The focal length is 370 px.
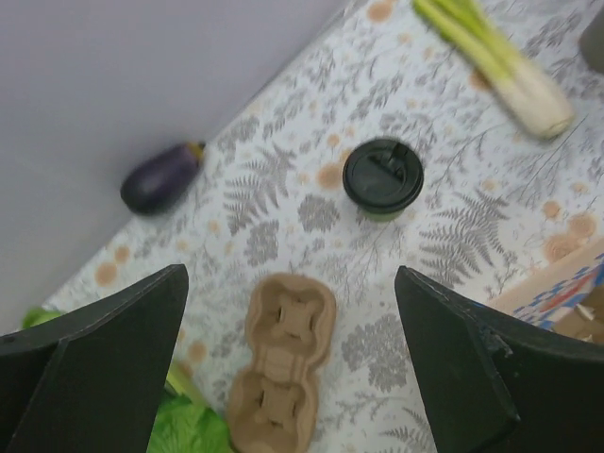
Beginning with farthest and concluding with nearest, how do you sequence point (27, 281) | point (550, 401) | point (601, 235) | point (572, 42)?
point (27, 281)
point (572, 42)
point (601, 235)
point (550, 401)

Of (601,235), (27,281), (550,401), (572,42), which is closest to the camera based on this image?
(550,401)

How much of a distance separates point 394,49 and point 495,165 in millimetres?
239

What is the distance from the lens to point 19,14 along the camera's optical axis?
0.33 m

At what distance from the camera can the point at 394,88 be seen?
559mm

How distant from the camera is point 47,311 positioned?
17.40 inches

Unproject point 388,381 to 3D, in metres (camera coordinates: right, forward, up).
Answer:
(0.118, 0.465, -0.191)

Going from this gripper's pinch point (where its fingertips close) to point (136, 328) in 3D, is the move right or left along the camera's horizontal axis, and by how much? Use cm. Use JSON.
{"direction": "left", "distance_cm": 4.2}

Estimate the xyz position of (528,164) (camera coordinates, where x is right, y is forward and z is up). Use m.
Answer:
(0.313, 0.491, 0.087)

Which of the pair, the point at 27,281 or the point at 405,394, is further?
the point at 27,281

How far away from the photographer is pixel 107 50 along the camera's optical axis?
0.41m

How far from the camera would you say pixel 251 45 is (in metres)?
0.54

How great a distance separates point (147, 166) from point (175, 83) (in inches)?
4.95

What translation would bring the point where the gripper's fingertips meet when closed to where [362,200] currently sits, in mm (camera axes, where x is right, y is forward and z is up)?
(77, 261, 50)

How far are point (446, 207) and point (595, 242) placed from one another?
0.18 meters

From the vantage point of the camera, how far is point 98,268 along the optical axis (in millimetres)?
597

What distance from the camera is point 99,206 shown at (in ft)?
1.83

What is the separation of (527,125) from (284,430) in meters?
0.50

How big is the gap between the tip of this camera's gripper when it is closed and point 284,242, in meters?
0.39

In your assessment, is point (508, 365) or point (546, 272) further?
point (546, 272)

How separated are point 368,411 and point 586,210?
373 millimetres

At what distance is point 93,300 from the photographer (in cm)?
58.4

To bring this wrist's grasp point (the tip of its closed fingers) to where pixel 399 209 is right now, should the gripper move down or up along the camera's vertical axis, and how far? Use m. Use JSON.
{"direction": "up", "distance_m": 0.041}

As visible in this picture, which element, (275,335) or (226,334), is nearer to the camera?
(275,335)

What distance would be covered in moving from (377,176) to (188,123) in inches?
12.32

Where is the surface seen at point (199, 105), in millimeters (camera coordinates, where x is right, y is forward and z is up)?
(-143, 554, 187)

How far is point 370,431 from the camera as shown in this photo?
0.46m
